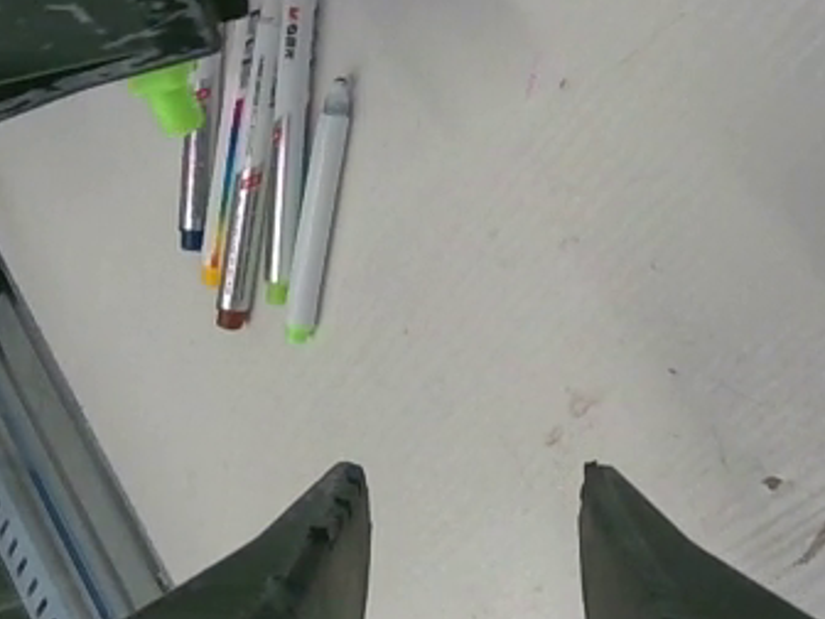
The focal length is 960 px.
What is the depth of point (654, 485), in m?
0.241
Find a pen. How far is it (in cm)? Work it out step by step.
Location: (330, 136)
Endpoints: (296, 343), (341, 79)
Size in the image = √((341 − 296)² + (343 − 79)²) = 268 px
Actual size ≈ 8.2 cm
Depth = focal length × actual size / size in the image = 960 × 8.2 / 268 = 29.4 cm
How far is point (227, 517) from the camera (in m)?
0.349
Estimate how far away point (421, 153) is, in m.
0.271
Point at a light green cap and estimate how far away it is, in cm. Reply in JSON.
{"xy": [168, 87], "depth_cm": 19.2}
